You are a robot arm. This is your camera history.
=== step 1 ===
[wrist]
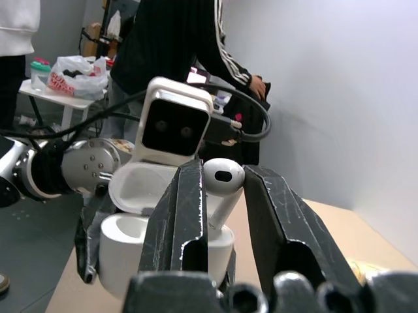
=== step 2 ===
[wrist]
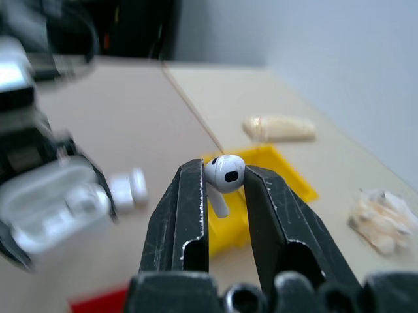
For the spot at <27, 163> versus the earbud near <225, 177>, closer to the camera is the earbud near <225, 177>.
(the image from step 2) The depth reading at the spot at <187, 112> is 57.2 cm.
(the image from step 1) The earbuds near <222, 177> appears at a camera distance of 9.8 cm.
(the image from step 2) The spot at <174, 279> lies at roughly 4.6 cm from the camera.
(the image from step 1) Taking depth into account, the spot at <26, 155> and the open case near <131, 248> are 23.1 cm apart.
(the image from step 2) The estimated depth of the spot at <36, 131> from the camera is 17.3 cm.
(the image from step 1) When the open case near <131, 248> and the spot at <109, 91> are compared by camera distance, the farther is the spot at <109, 91>.
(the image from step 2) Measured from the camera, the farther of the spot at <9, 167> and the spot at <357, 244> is the spot at <357, 244>.
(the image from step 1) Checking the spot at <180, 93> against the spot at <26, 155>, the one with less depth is the spot at <180, 93>.
